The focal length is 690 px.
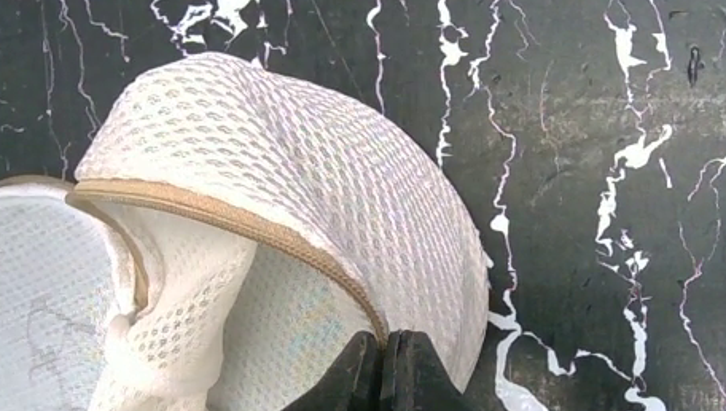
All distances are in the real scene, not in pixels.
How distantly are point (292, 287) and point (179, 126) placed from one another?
9.0cm

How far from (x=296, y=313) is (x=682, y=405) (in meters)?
0.146

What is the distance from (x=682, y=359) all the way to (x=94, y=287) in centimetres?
24.3

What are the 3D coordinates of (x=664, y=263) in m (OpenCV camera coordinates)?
(0.111, 0.021, 0.244)

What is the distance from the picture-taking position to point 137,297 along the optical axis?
0.767ft

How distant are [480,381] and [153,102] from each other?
160mm

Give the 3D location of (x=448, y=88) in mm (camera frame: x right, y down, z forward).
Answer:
(34, -45, 273)

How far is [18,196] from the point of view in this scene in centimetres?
31.8

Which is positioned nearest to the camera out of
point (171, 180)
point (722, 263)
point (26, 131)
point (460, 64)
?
point (171, 180)

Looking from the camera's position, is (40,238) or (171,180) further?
(40,238)

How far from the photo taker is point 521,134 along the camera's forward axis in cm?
26.3

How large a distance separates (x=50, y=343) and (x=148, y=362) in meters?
0.108

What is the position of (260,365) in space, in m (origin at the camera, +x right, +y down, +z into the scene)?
(-0.037, 0.059, 0.254)

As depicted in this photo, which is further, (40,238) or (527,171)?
(40,238)

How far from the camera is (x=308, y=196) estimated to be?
175 mm

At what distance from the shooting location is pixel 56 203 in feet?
1.027

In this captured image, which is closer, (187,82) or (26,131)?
(187,82)

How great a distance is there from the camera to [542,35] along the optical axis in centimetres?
26.1

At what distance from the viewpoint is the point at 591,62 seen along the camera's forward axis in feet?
0.836

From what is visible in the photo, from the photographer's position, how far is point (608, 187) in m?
0.252

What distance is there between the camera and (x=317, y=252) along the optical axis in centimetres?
16.4

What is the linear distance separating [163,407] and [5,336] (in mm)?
126

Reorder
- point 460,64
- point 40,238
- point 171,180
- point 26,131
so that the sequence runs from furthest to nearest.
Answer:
point 26,131 > point 40,238 > point 460,64 > point 171,180
